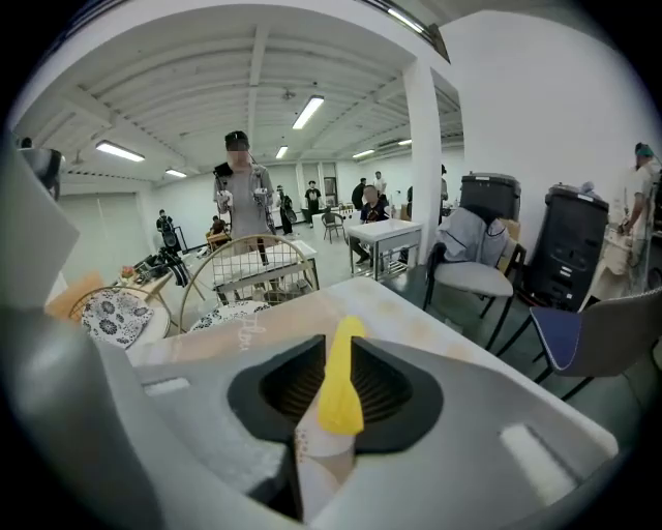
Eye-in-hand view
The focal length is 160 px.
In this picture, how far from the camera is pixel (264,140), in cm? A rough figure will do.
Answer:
roughly 325 centimetres
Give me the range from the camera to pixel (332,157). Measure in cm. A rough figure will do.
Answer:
roughly 497 centimetres
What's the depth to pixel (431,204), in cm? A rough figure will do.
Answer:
roughly 140 centimetres
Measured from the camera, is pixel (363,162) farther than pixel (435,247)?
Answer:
yes
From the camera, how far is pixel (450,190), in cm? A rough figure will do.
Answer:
roughly 373 centimetres
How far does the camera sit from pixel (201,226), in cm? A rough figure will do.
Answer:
roughly 443 centimetres
